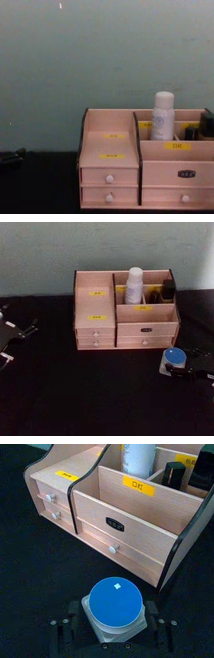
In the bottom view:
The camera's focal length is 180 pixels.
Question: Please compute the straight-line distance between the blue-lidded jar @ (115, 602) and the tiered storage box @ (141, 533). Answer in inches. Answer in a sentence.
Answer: That's roughly 3.4 inches.

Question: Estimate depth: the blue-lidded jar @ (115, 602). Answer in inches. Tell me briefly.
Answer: Looks like 6.8 inches.

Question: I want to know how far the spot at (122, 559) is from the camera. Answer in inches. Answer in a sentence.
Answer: It's 10.6 inches away.

